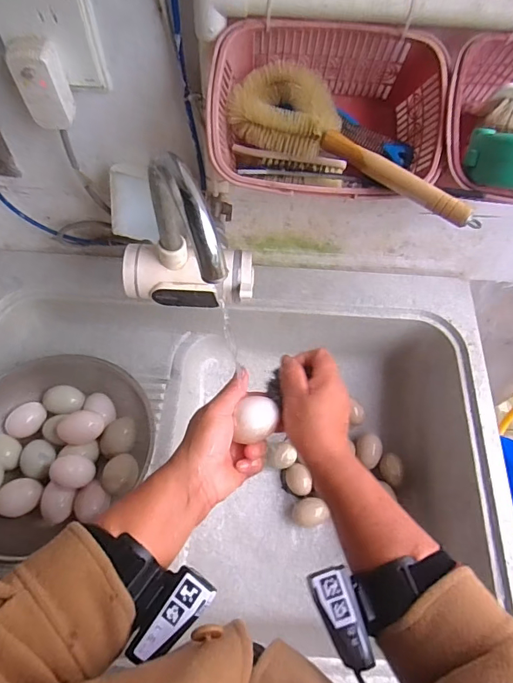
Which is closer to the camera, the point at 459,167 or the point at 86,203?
the point at 459,167

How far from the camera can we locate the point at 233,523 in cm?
73.1

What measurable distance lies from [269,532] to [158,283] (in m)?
0.481

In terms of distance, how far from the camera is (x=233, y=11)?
0.382 m

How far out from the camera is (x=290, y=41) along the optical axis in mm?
405

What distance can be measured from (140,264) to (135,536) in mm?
288

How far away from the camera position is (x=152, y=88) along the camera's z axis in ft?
1.564

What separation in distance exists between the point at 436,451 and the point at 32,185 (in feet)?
2.398

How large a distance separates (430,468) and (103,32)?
74.0 centimetres

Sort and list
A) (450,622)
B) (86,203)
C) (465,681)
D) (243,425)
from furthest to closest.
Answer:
(86,203) → (243,425) → (450,622) → (465,681)

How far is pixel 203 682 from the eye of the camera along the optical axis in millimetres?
235

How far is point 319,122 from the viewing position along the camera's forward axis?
15.54 inches

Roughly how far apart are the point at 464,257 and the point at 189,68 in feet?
1.633

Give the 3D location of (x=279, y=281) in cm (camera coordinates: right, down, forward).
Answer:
(3.8, -9.8, 71.4)

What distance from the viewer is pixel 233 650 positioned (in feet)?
0.885

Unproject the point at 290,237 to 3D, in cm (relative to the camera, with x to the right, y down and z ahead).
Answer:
(5.2, -16.2, 67.5)

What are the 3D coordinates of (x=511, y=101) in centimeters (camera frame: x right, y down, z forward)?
(24.3, -22.9, 41.3)

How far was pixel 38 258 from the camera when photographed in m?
0.697

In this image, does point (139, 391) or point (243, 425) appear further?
point (139, 391)

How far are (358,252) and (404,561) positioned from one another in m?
0.482

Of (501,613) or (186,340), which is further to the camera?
(186,340)

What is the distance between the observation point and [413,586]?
31.9cm

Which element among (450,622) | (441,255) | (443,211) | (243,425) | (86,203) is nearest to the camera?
(450,622)
